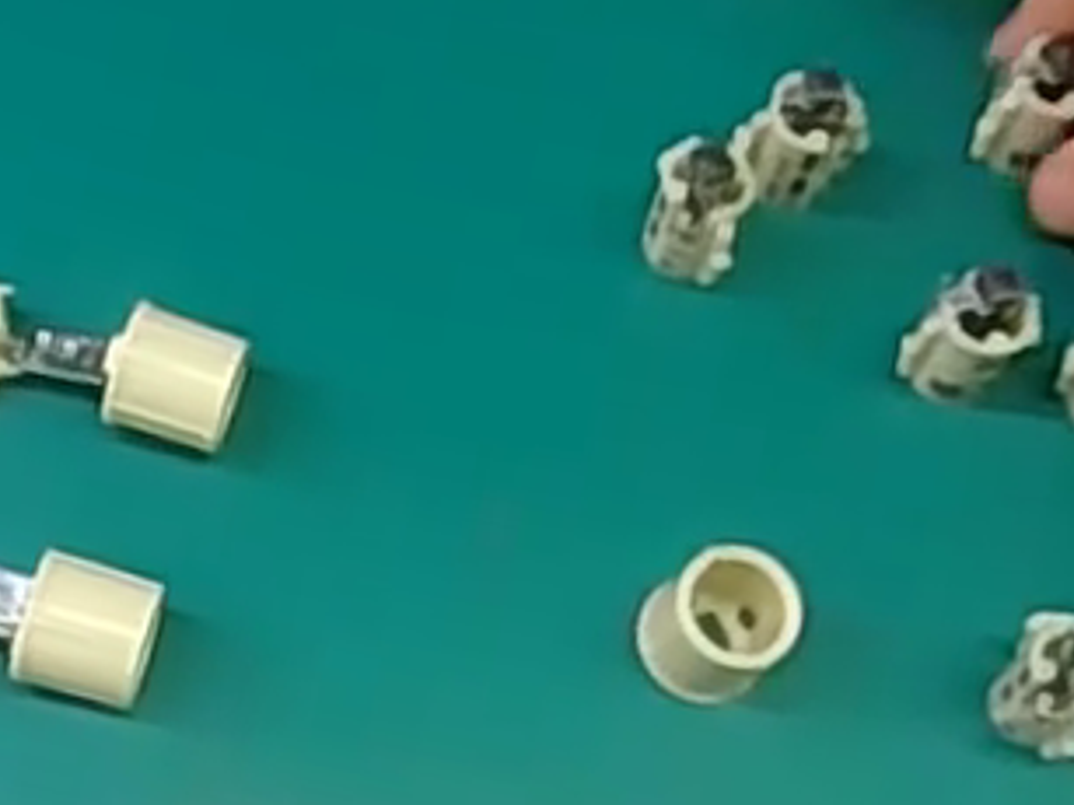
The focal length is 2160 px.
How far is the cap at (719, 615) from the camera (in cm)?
32.6
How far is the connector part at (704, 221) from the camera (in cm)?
34.6
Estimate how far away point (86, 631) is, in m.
0.315
